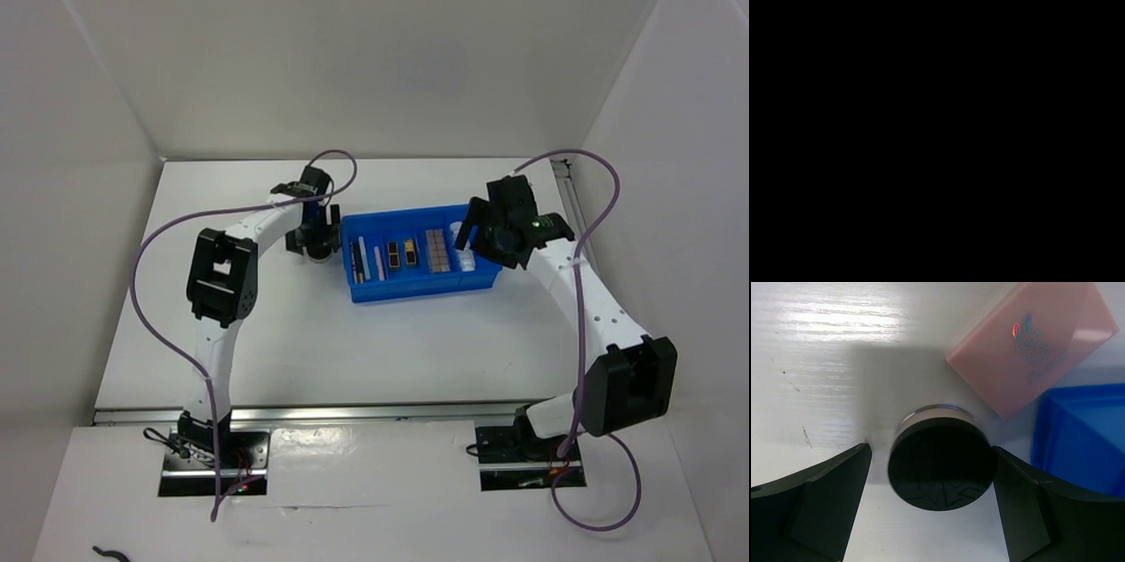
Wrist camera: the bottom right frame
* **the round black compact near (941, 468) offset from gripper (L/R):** right: 0.8 centimetres
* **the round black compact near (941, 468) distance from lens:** 13.2 centimetres
